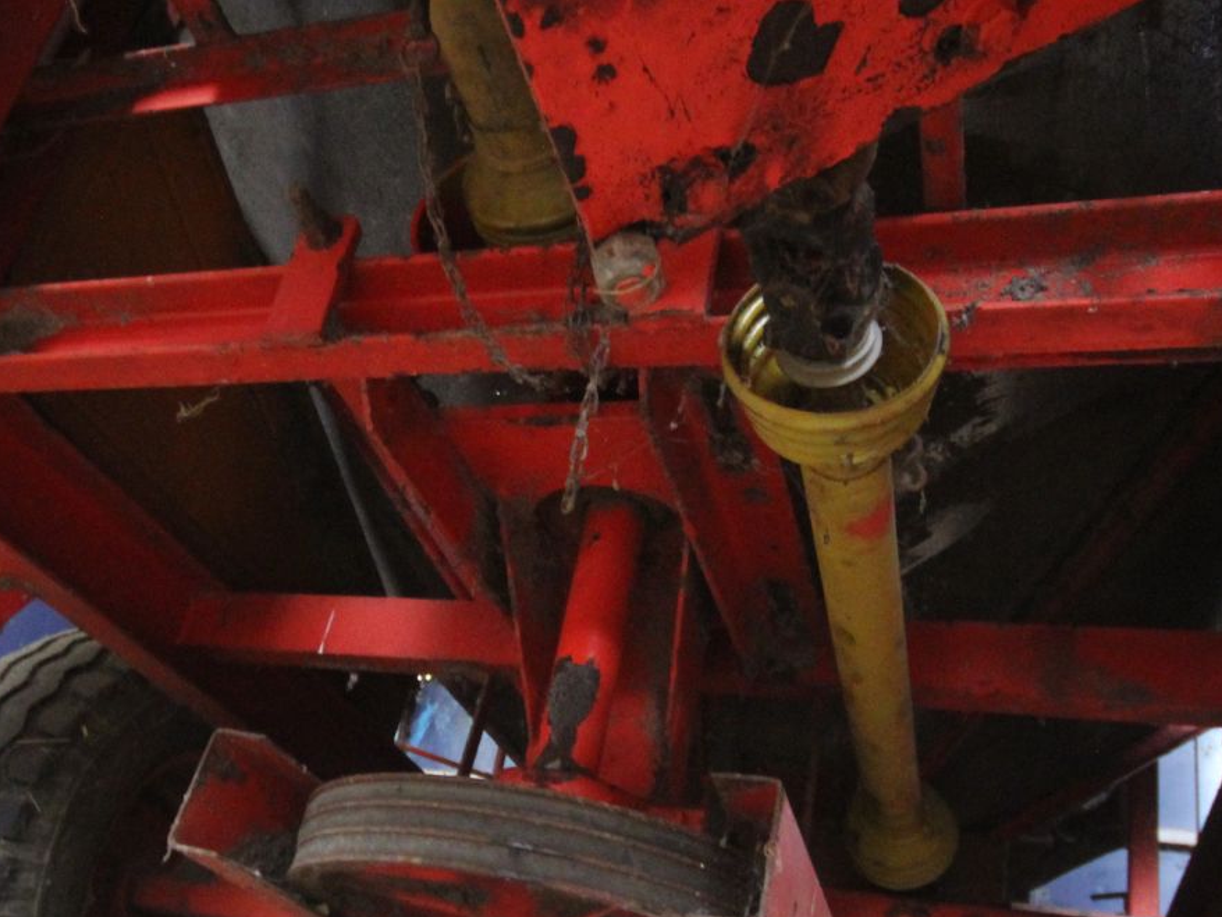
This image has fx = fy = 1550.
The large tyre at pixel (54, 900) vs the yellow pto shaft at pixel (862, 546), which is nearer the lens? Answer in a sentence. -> Pretty sure it's the yellow pto shaft.
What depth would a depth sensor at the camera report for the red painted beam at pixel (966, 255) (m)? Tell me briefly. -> 1.27 m from the camera.
